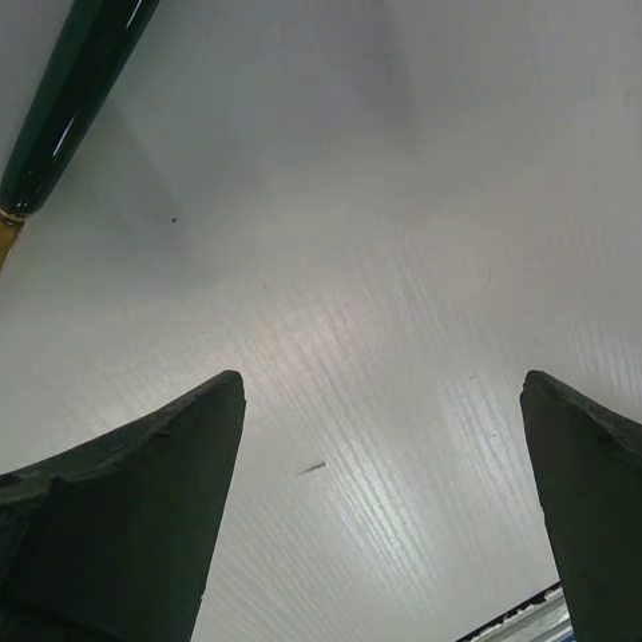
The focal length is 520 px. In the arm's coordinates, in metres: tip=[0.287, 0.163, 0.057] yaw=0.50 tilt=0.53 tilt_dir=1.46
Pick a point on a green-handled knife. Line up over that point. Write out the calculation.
Green-handled knife: at (99, 34)
Spot straight below the gripper: (340, 311)
Error right in the image ≈ -0.059 m
Error up in the image ≈ 0.087 m
Image right, in the arm's axes = (cos(yaw), sin(yaw)) = (cos(0.50), sin(0.50)) = (0.878, 0.479)
Image up, in the arm's axes = (-sin(yaw), cos(yaw)) = (-0.479, 0.878)
Move = error right * image right + error up * image up = -0.059 * (0.878, 0.479) + 0.087 * (-0.479, 0.878) = (-0.093, 0.048) m
Target = tip + move = (0.287, 0.163) + (-0.093, 0.048) = (0.194, 0.211) m
Distance to move = sqrt((-0.093)^2 + 0.048^2) = 0.105 m
Lined up already (within 0.02 m)? 0.105 >= 0.02, so no
